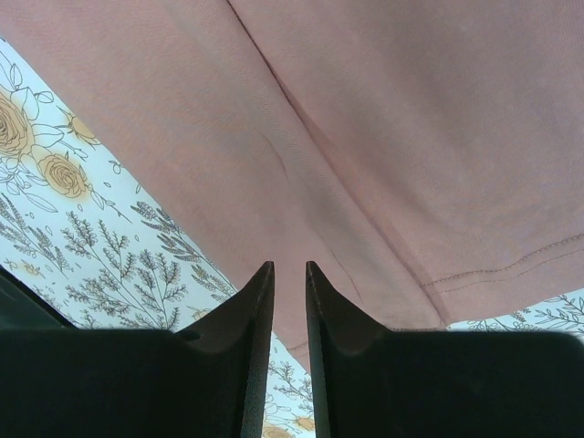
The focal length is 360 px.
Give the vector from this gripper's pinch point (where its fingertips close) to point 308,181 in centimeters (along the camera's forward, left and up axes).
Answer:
(2.2, -0.9, 3.9)

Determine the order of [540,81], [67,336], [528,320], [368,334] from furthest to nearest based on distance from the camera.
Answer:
[528,320] → [540,81] → [368,334] → [67,336]

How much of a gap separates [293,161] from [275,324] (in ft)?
0.37

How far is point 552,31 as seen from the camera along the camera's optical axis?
122 mm

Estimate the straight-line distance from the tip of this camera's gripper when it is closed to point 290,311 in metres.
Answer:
0.08

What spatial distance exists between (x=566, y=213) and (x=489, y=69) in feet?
0.24

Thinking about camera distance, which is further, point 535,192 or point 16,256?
point 16,256

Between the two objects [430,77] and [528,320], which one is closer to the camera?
[430,77]

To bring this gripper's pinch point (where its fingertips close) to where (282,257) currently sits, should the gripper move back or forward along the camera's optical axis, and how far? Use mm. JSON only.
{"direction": "forward", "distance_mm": 51}

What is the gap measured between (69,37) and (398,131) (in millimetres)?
151

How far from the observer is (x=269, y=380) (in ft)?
0.87

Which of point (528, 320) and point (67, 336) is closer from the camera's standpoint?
point (67, 336)

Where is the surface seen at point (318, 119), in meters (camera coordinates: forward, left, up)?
(0.155, -0.011, 0.045)

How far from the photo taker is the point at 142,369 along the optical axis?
3.2 centimetres

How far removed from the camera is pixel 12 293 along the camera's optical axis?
0.903 ft

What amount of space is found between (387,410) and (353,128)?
0.14m

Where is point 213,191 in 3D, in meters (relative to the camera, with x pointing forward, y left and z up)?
(0.186, 0.041, 0.016)

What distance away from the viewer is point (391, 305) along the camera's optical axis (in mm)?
202

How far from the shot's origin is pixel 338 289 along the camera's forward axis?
0.667 ft

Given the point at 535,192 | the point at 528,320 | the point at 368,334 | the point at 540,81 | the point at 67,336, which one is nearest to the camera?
the point at 67,336

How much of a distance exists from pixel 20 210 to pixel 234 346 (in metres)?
0.23

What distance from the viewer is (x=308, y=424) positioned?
28.7 centimetres

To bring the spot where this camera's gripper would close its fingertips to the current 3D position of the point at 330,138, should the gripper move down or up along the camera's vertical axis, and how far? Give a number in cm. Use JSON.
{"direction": "up", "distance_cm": 5.6}

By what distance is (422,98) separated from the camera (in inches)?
5.57

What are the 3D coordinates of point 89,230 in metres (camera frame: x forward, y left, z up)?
(0.221, 0.126, -0.005)

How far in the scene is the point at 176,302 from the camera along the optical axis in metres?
0.24

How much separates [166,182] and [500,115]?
0.16m
